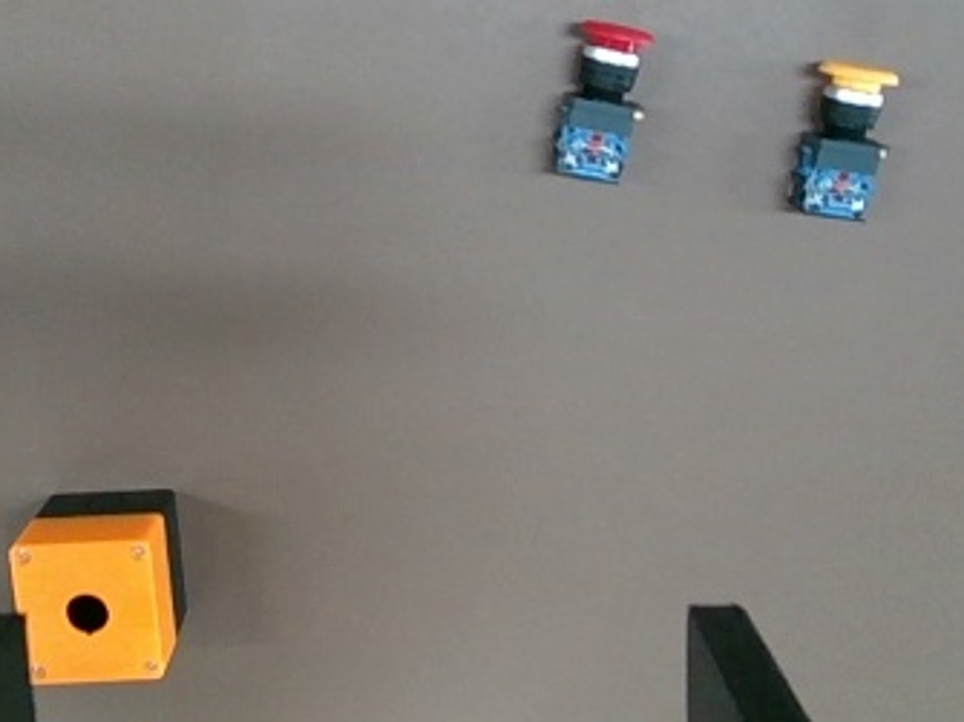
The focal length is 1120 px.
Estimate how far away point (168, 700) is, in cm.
64.0
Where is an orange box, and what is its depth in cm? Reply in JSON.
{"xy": [96, 565], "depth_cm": 55.9}
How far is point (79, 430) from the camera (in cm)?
60.9
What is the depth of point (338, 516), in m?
0.620
